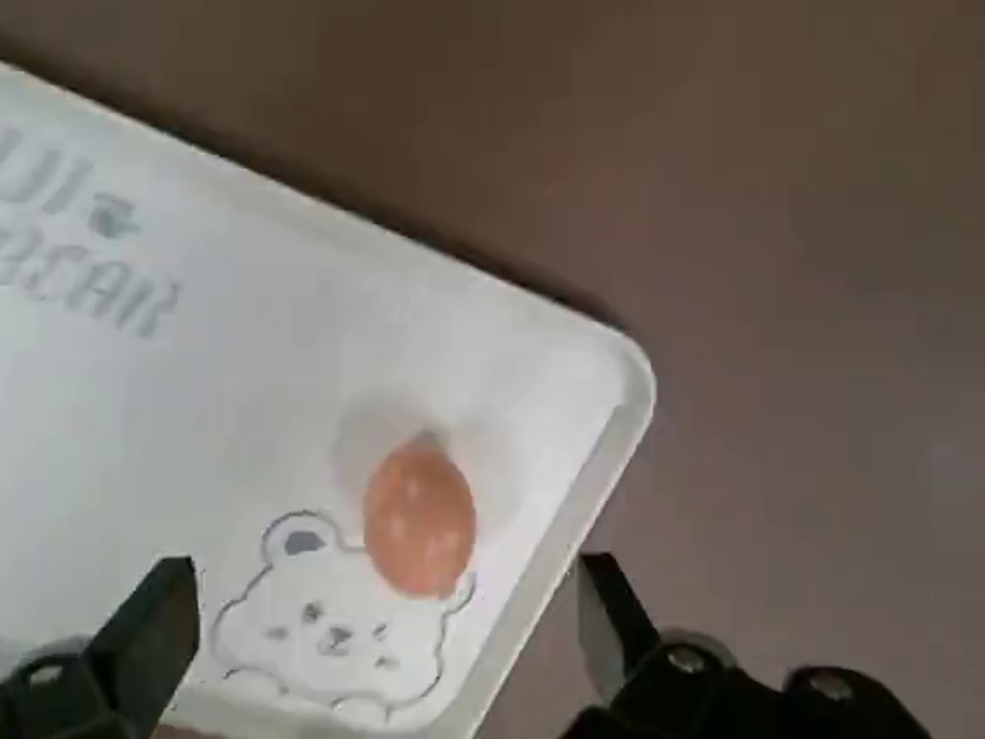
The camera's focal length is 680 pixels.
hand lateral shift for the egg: right 0.4cm
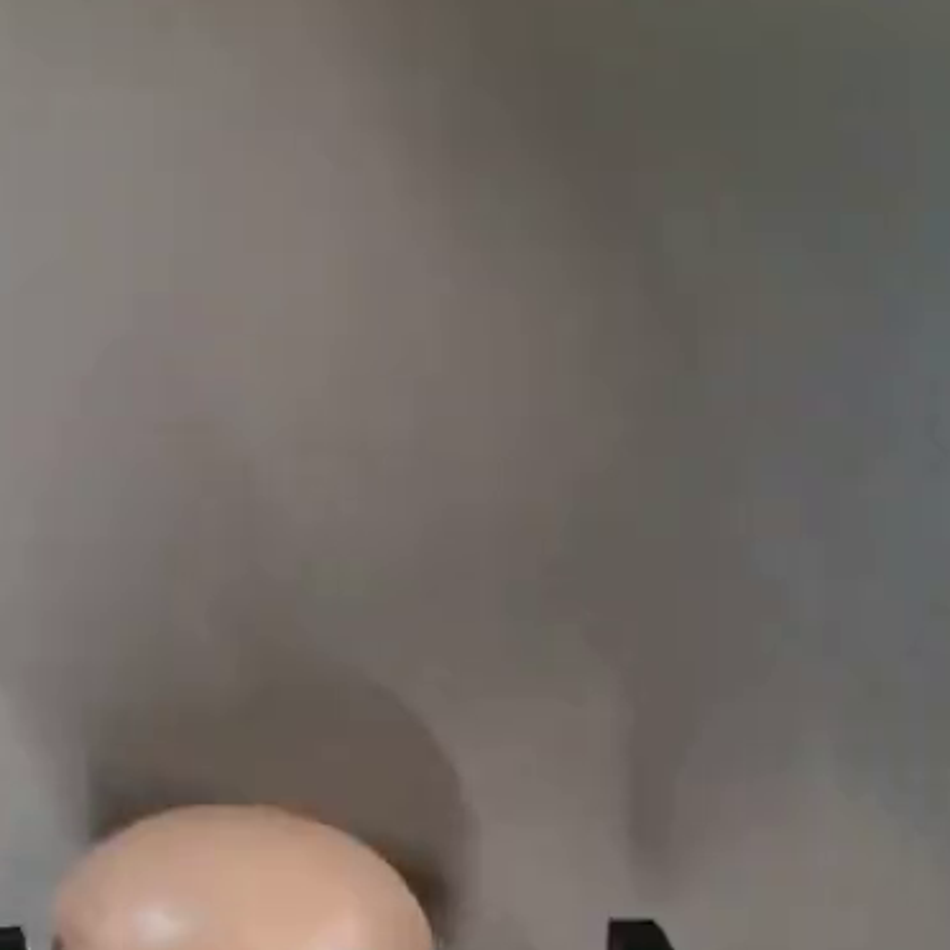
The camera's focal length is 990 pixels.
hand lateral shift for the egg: left 1.1cm
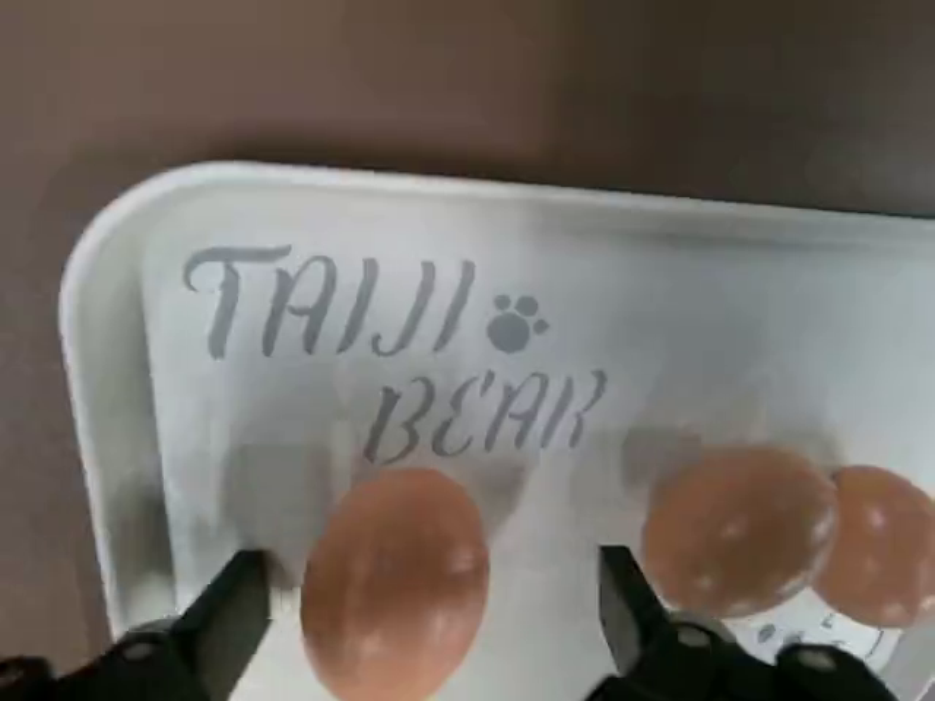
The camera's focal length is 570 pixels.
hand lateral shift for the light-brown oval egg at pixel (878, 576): right 13.5cm
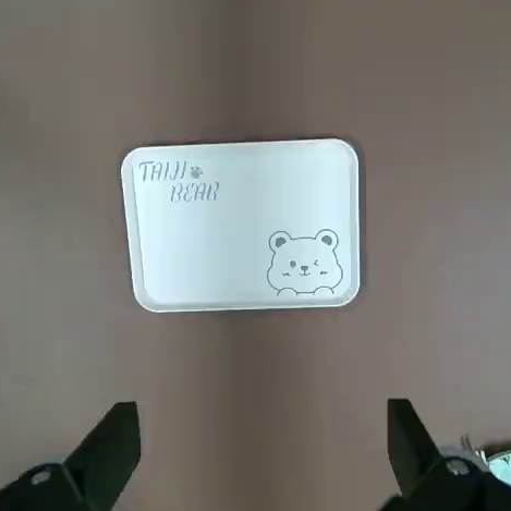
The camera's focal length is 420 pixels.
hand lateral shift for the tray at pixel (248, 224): left 4.8cm
